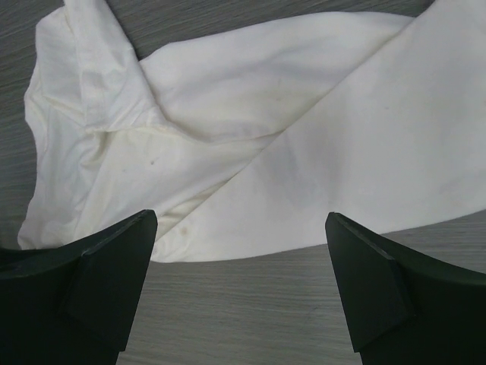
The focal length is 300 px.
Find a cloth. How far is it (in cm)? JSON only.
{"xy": [245, 133], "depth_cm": 29.8}
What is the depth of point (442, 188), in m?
0.24
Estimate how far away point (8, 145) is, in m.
0.44
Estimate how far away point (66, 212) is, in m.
0.41
